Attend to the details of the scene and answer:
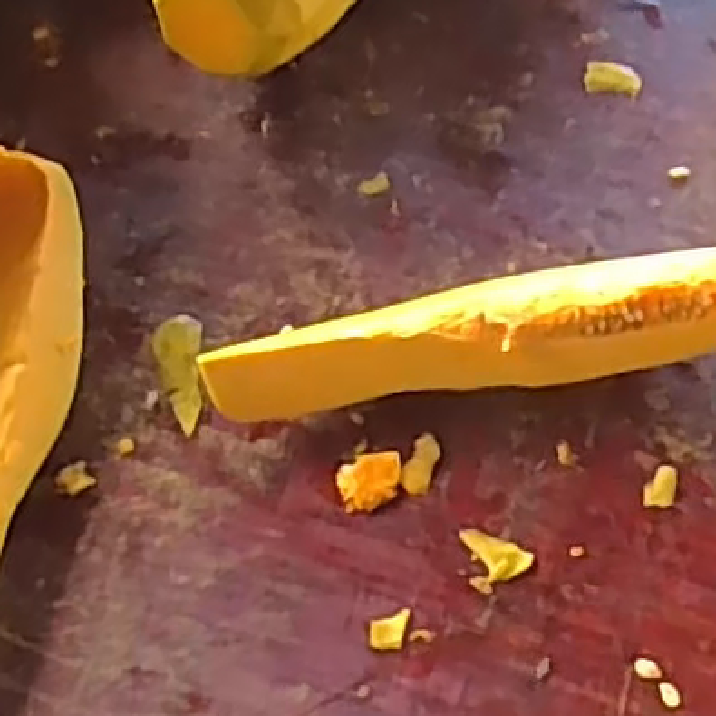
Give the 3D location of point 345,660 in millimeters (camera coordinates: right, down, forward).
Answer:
(-6, 143, 560)

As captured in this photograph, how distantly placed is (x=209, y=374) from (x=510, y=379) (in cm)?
15.3

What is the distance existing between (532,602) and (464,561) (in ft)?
0.124

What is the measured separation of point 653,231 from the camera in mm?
662

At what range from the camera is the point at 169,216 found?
2.202 feet

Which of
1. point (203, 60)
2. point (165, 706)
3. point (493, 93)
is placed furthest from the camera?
point (493, 93)

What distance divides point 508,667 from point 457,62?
0.370 m

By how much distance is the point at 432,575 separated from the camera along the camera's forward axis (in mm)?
577

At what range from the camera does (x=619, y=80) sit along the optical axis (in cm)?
70.8

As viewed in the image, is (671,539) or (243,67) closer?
(671,539)

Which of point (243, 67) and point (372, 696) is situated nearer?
point (372, 696)

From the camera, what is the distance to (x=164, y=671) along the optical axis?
0.559m

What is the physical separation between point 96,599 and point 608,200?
1.175 feet

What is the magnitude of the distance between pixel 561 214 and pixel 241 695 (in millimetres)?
317

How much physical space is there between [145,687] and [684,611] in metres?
0.259

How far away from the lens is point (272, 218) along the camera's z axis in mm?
669

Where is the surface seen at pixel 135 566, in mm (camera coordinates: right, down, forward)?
(-111, 103, 582)

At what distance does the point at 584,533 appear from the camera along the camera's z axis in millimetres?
584

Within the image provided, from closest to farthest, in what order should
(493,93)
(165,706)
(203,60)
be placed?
(165,706) < (203,60) < (493,93)

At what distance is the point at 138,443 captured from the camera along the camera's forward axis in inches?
24.09

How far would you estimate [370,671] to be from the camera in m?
0.557

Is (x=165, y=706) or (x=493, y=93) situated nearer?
(x=165, y=706)

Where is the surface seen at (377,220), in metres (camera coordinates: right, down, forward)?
(0.012, -0.080, 0.668)
